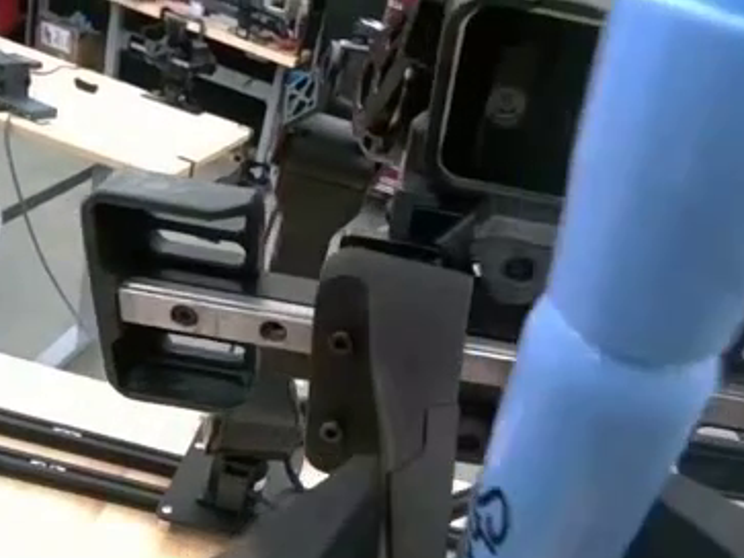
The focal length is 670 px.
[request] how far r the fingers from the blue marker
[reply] 77 millimeters
